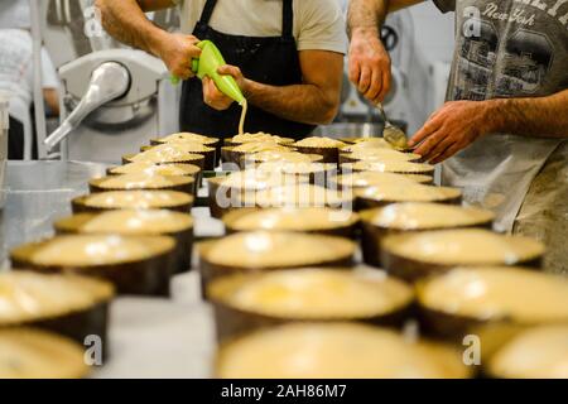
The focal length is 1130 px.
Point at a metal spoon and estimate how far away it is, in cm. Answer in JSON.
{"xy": [393, 131], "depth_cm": 218.0}
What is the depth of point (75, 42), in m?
2.753
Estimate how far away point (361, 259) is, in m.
1.469
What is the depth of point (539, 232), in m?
2.122
